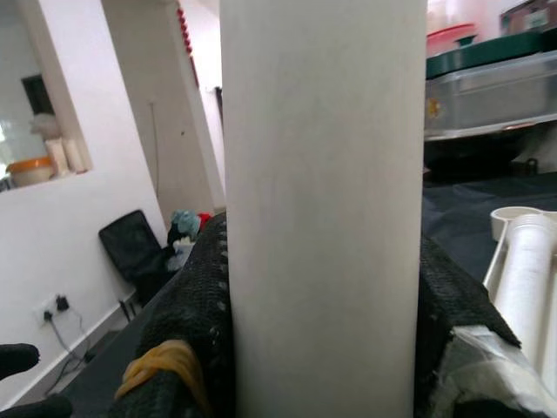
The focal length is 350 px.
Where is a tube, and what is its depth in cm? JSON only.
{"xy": [323, 217], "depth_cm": 5.3}
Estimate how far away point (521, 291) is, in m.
0.32
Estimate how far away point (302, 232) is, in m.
0.05
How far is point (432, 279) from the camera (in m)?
0.06
